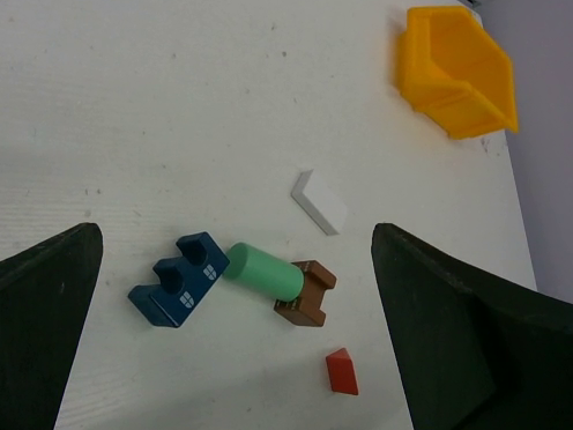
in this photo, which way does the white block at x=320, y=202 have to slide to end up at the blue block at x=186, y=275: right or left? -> left
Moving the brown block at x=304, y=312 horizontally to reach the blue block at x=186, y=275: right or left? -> left
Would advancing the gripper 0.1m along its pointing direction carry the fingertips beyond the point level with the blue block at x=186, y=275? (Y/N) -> Y
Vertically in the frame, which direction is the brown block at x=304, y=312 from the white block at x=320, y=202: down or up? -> down
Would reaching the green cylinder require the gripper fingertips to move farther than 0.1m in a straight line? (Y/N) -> Y
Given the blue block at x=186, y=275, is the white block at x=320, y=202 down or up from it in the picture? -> up
